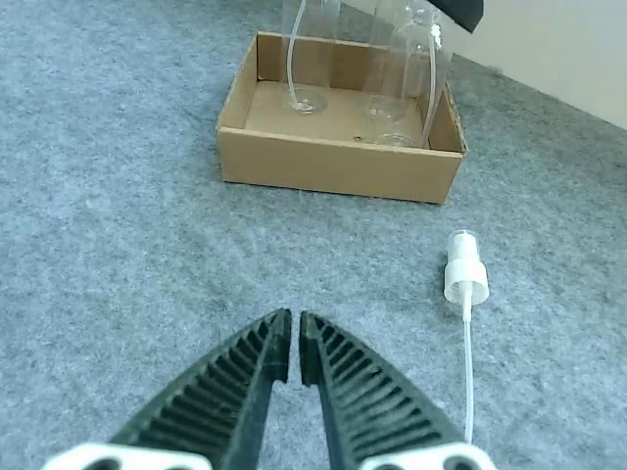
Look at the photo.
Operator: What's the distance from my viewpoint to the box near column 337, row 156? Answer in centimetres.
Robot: 27.6
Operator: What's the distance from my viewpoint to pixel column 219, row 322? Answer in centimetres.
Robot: 22.3
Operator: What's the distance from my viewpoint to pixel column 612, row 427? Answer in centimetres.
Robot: 20.3
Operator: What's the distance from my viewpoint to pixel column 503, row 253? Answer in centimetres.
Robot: 27.6
